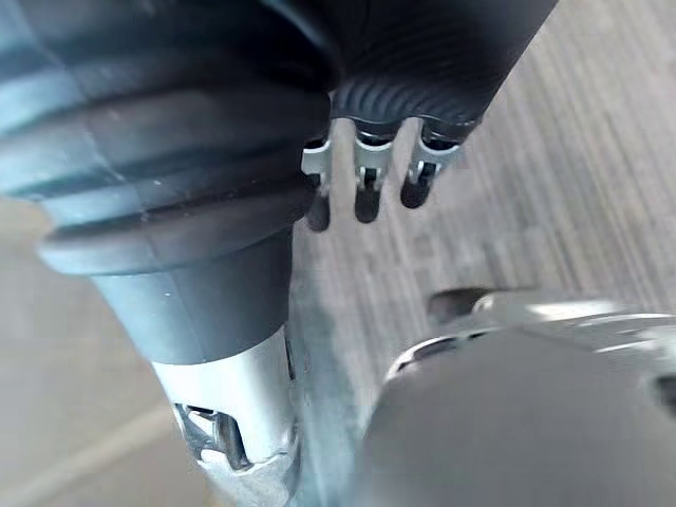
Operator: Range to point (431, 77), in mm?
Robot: About 77 mm from the camera.
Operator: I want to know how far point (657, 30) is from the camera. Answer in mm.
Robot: The camera is 519 mm from point (657, 30).
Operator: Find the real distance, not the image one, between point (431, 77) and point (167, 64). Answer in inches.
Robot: The distance is about 2.4 in.
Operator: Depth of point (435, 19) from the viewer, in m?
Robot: Looks like 0.060 m.
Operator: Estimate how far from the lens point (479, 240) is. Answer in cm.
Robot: Its depth is about 54.9 cm.
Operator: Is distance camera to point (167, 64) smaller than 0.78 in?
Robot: No.
